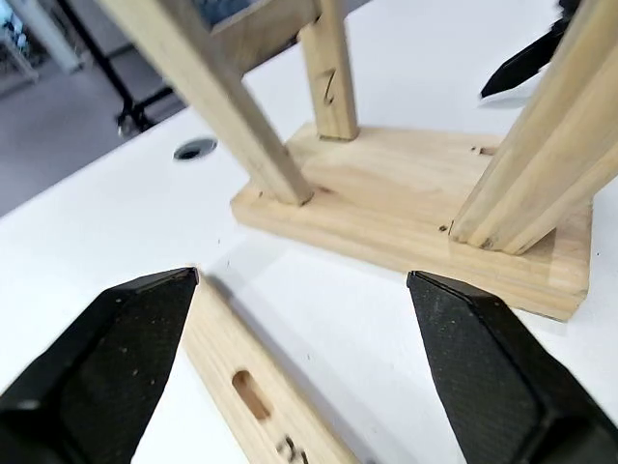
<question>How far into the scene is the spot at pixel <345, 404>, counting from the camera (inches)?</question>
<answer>About 6.2 inches</answer>
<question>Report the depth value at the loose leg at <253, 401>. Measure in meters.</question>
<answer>About 0.152 meters</answer>
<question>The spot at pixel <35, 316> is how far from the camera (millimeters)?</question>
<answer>About 253 millimeters</answer>
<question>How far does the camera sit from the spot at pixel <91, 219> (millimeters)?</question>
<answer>About 333 millimeters</answer>
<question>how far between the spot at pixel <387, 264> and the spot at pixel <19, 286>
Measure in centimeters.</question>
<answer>About 34.7 centimeters</answer>
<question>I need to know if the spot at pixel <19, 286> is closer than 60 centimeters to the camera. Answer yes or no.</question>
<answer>Yes</answer>
